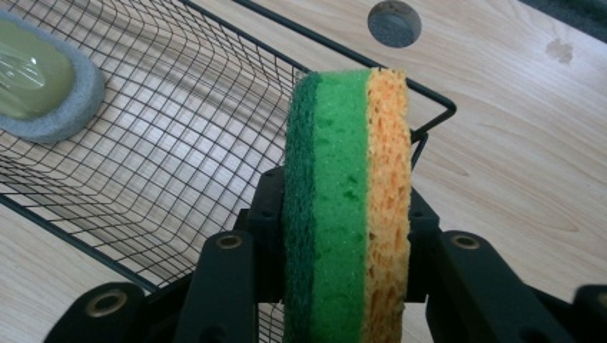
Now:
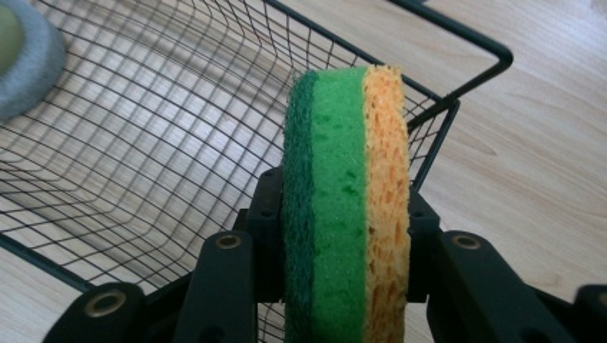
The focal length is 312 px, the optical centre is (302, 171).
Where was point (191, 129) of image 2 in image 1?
[208, 152]
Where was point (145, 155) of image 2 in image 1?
[169, 174]
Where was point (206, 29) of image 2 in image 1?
[223, 68]
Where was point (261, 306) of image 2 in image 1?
[264, 305]
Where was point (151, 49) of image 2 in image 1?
[176, 85]
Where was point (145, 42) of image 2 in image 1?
[171, 79]
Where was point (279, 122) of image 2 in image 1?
[283, 146]
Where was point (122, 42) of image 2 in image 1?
[152, 79]
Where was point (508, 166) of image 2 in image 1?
[480, 185]
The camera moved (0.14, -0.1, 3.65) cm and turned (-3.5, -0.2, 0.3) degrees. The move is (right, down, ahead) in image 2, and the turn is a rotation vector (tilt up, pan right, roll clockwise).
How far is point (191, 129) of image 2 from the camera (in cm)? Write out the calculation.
Match in image 1: (208, 152)
Lens distortion: small
With the camera's turn undone = (208, 152) rotated by (3.5, 0.2, -0.3) degrees = (209, 133)
Parallax in x = 209 − 191 = 18 px
Pixels from centre = 209 − 302 = -93 px
Depth = (focal length × move right − pixels from centre × move ahead) ÷ parallax = (312 × 0.14 − (-93) × 3.65) ÷ 18 = (43.68 − (-339.45)) ÷ 18 = 383.13 ÷ 18 = 21.3 cm
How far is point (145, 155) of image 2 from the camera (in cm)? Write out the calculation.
Match in image 1: (169, 174)
Lens distortion: small
With the camera's turn undone = (169, 174) rotated by (3.5, 0.2, -0.3) degrees = (170, 156)
Parallax in x = 170 − 145 = 25 px
Pixels from centre = 170 − 302 = -132 px
Depth = (focal length × move right − pixels from centre × move ahead) ÷ parallax = (312 × 0.14 − (-132) × 3.65) ÷ 25 = (43.68 − (-481.8)) ÷ 25 = 525.48 ÷ 25 = 21.0 cm
